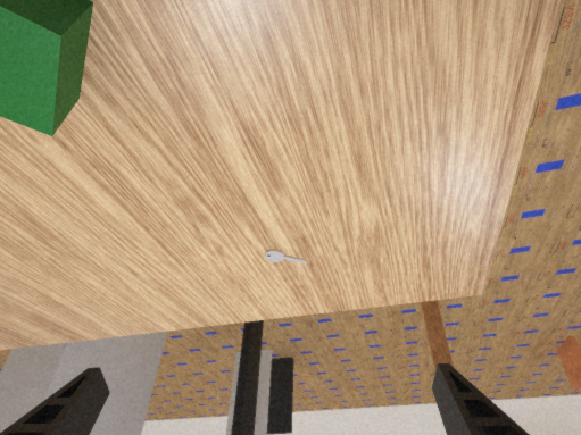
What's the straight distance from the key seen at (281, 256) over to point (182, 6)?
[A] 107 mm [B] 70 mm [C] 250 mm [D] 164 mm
[C] 250 mm

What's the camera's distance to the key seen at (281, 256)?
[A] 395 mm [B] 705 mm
[A] 395 mm

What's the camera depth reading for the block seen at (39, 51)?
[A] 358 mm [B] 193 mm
[B] 193 mm

